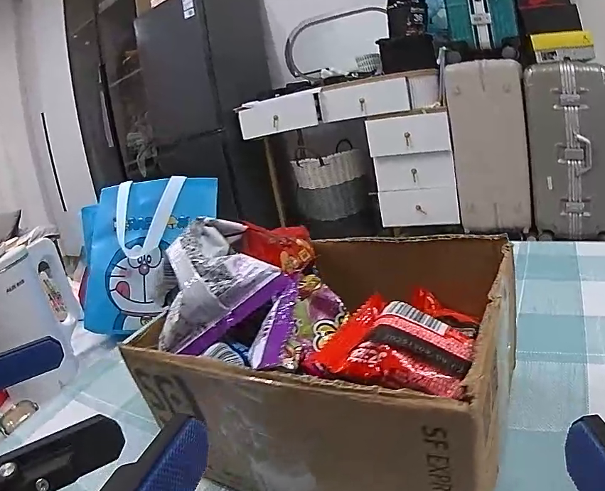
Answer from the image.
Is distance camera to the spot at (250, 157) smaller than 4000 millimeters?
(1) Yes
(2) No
(1) Yes

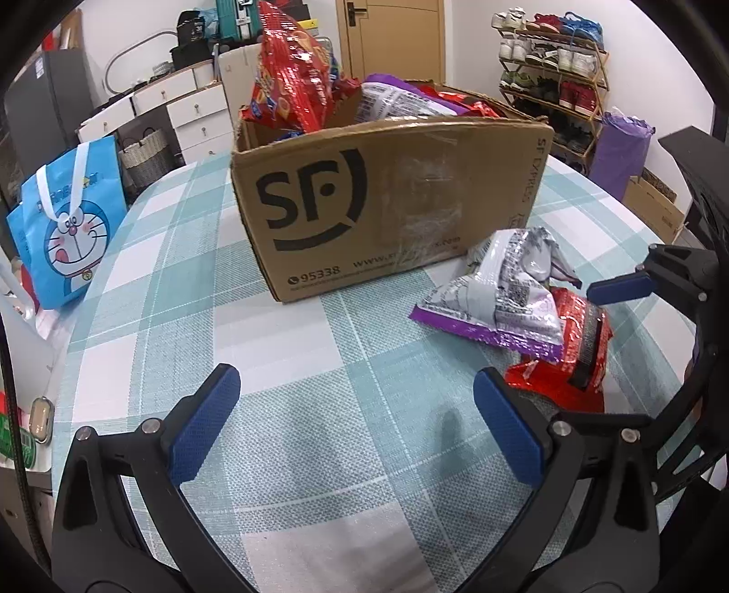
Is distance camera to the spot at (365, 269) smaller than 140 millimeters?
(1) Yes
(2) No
(2) No

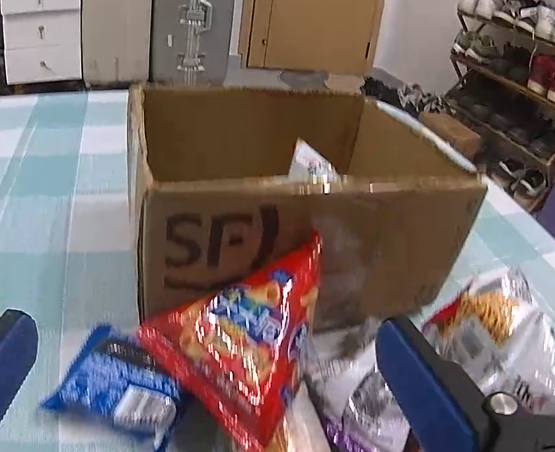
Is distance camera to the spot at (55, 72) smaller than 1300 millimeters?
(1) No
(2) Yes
(1) No

